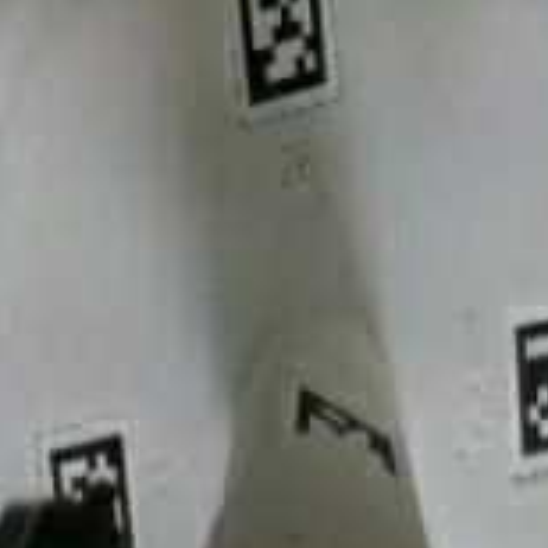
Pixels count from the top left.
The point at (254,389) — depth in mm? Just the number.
142
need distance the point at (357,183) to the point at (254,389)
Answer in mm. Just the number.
39
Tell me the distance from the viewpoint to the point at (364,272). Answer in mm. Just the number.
144
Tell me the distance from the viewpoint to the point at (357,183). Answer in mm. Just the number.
142
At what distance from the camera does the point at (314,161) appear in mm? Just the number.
142
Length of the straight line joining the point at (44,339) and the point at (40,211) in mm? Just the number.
19
